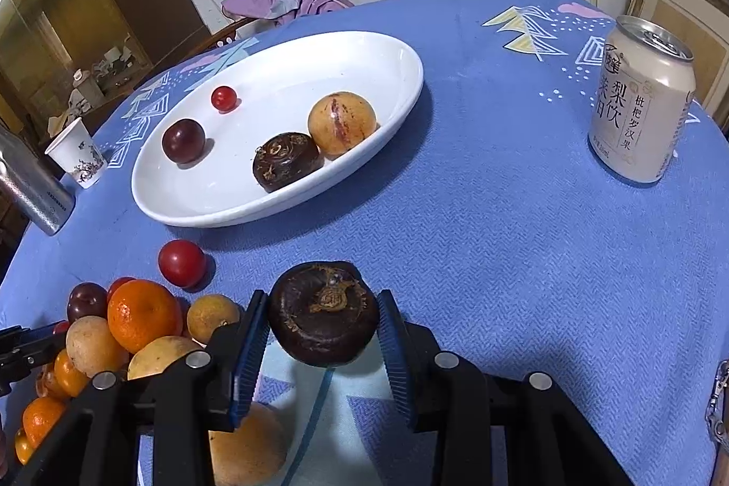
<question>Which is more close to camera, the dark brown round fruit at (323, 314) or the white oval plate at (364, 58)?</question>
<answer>dark brown round fruit</answer>
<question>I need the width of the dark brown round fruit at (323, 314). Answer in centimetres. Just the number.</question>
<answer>4</answer>
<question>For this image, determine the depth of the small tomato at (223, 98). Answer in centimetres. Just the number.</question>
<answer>31</answer>
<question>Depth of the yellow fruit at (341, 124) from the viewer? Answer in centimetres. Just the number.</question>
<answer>19</answer>
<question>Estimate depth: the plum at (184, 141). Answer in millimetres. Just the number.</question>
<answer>254</answer>
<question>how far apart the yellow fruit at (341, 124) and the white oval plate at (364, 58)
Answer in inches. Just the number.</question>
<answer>5</answer>
